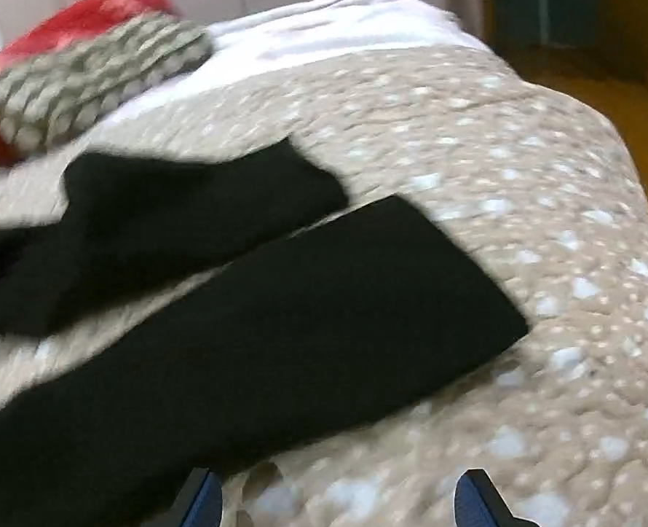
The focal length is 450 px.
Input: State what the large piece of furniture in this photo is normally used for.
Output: Sleeping or resting.
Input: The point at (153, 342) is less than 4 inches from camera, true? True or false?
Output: False
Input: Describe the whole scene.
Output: Black fabric pieces lie on a quilted beige cover with a pale pattern. Behind them are white bedding and, at the upper left, a green-grey textured item next to something shiny and red. Two dark gripper tips show at the bottom edge, and a brown floor is visible at the upper right.
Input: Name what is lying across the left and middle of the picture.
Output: Black fabric, likely clothing.
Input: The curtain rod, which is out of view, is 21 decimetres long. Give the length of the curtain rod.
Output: 21 decimetres.
